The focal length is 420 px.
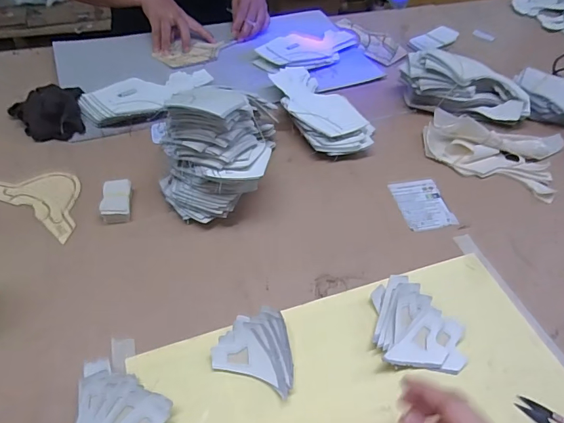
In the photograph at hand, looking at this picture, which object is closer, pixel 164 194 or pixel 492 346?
pixel 492 346

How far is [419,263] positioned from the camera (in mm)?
528

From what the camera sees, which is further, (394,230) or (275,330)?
(394,230)

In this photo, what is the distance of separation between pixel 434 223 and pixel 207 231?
30.7 centimetres

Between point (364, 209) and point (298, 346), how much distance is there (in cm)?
22.3

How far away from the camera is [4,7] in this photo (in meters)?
1.931

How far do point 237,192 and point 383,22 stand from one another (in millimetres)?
647

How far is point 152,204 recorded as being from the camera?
22.28 inches

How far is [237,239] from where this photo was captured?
54.2cm

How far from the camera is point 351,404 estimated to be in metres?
0.421

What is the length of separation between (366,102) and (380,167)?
0.167 meters

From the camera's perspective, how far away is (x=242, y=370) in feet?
1.411

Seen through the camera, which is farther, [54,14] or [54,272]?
[54,14]

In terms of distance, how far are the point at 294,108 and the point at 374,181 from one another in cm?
16.7

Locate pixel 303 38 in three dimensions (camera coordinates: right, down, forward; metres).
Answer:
(0.042, -0.341, 0.830)

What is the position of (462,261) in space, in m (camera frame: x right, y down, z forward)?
(0.228, 0.063, 0.531)

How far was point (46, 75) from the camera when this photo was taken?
73.3cm

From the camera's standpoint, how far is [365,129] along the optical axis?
0.654 meters

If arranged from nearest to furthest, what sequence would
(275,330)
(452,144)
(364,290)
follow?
(275,330) < (364,290) < (452,144)

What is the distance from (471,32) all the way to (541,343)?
30.61 inches

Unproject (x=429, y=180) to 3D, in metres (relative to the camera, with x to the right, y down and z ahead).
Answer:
(0.218, -0.046, 0.623)

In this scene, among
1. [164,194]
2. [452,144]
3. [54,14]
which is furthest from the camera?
[54,14]

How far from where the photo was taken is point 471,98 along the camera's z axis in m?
0.706
